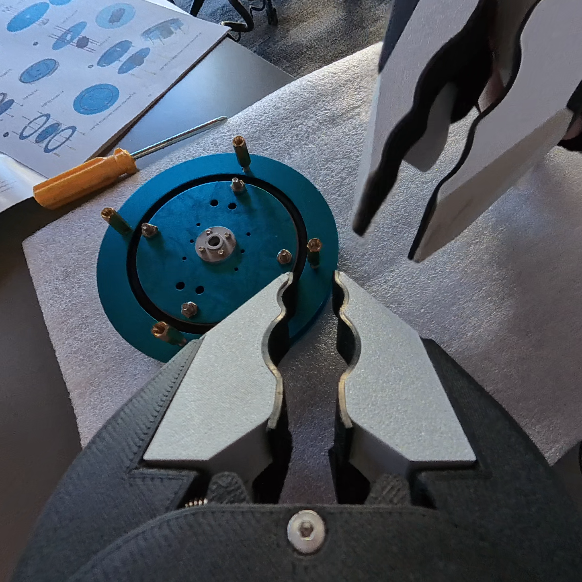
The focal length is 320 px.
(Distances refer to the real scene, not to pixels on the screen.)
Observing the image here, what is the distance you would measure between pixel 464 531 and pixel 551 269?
0.153 m

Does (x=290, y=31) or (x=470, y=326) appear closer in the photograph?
(x=470, y=326)

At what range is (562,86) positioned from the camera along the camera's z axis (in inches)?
3.81

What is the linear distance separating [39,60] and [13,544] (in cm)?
39.6

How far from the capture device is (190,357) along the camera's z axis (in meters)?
0.091

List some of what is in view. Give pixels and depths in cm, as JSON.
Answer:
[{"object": "matt blue metal disc", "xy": [164, 283], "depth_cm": 16.3}, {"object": "screwdriver", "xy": [85, 181], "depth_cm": 24.1}]

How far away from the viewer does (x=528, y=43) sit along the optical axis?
104 mm

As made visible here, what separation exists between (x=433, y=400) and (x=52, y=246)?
0.825 ft

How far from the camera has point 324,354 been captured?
6.12 inches

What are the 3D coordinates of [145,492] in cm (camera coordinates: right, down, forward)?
(-2.6, 3.7, 6.0)

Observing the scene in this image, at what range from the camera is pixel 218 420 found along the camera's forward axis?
0.072 metres

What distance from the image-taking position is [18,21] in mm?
373

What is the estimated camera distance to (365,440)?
66 mm

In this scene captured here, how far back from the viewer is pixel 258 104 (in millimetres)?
253

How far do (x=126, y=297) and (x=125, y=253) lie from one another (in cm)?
2.4

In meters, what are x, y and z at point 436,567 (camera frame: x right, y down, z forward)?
(0.021, 0.040, 0.043)

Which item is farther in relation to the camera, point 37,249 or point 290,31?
point 290,31
